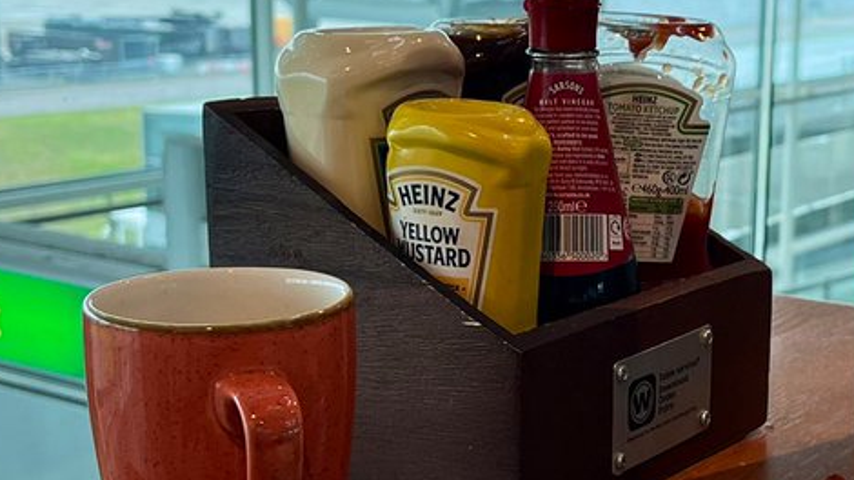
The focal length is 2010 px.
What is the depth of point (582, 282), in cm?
65.4
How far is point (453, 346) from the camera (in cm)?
61.3
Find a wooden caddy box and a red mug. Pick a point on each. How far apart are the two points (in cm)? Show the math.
Wooden caddy box: at (484, 379), depth ≈ 61.0 cm
Red mug: at (222, 450), depth ≈ 53.3 cm
Gap in the image plane ≈ 6.6 cm
Depth gap = 61.0 − 53.3 = 7.7 cm
Distance = √(gap in the image plane² + depth gap²) = √(6.6² + 7.7²) = 10.1 cm
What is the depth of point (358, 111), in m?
0.635
